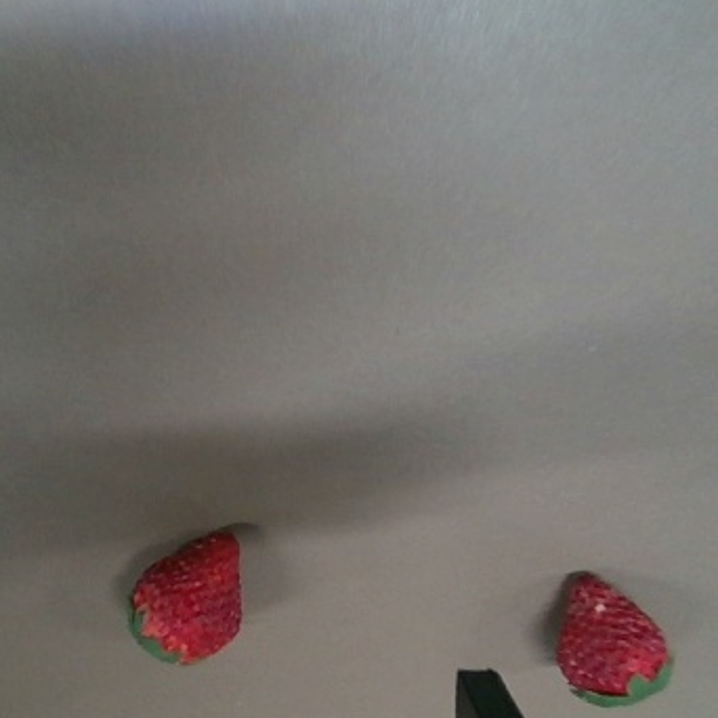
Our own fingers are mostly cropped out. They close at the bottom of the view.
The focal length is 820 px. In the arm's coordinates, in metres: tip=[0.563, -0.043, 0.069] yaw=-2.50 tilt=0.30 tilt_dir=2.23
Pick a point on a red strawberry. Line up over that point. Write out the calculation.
Red strawberry: at (185, 599)
Going straight down, the gripper lands at: (229, 494)
Offset right in the image ≈ -0.012 m
Offset up in the image ≈ -0.021 m
Image right, in the arm's axes = (cos(yaw), sin(yaw)) = (cos(-2.50), sin(-2.50)) = (-0.801, -0.598)
Image up, in the arm's axes = (-sin(yaw), cos(yaw)) = (0.598, -0.801)
Move = offset right × image right + offset up × image up = -0.012 × (-0.801, -0.598) + (-0.021) × (0.598, -0.801) = (-0.003, 0.024) m
New position = tip + move = (0.563, -0.043) + (-0.003, 0.024) = (0.560, -0.019) m
Distance to move = √((-0.003)² + 0.024²) = 0.024 m
Lined up already (within 0.02 m)? 0.024 ≥ 0.02, so no
